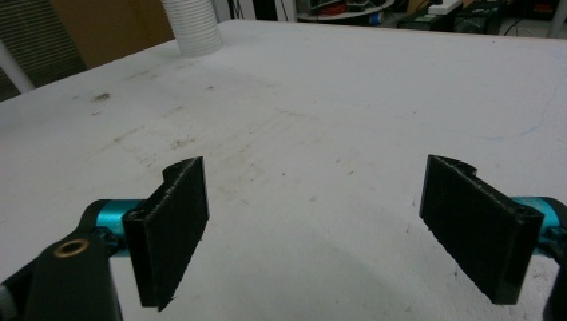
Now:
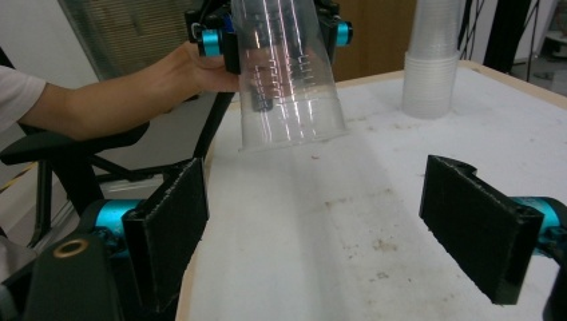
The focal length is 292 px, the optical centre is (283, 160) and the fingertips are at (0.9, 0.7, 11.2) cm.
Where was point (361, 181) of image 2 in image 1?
[151, 111]
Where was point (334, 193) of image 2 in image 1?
[123, 129]
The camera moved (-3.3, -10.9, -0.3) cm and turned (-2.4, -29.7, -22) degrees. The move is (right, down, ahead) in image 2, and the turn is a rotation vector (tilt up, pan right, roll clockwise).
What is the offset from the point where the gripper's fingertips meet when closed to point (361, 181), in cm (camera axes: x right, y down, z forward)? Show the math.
Match in image 1: (151, 111)
Lens distortion: small
With the camera's turn undone = (151, 111) rotated by (2.4, 29.7, 22) degrees = (335, 87)
Parallax in y = 87 - 181 = -94 px
Pixels from centre = 87 - 160 = -73 px
Depth = (focal length * move down - pixels from centre * move ahead) / parallax = (292 * (-10.9) - (-73) * (-0.3)) / (-94) = (-3182.8 - 21.9) / (-94) = -3204.7 / (-94) = 34.1 cm
Right of the camera = (x - centre x) * depth / focal length = (361 - 283) * 34.1 / 292 = 9.1 cm
Down from the camera = (y - centre y) * depth / focal length = (181 - 160) * 34.1 / 292 = 2.5 cm
Offset = (right, down, depth) - fingertips = (9.1, 2.5, 34.1) - (0.9, 0.7, 11.2) = (8.2, 1.8, 22.9) cm
Would the fingertips close on that exact spot? no
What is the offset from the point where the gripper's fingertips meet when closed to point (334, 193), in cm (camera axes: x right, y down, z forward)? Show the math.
Match in image 1: (123, 129)
Lens distortion: small
With the camera's turn undone = (123, 129) rotated by (2.4, 29.7, 22) degrees = (307, 96)
Parallax in y = 96 - 193 = -97 px
Pixels from centre = 96 - 160 = -64 px
Depth = (focal length * move down - pixels from centre * move ahead) / parallax = (292 * (-10.9) - (-64) * (-0.3)) / (-97) = (-3182.8 - 19.2) / (-97) = -3202 / (-97) = 33.0 cm
Right of the camera ≈ 5.9 cm
Down from the camera ≈ 3.8 cm
Offset = (right, down, depth) - fingertips = (5.9, 3.8, 33.0) - (0.9, 0.7, 11.2) = (5.0, 3.1, 21.8) cm
Would the fingertips close on that exact spot? no
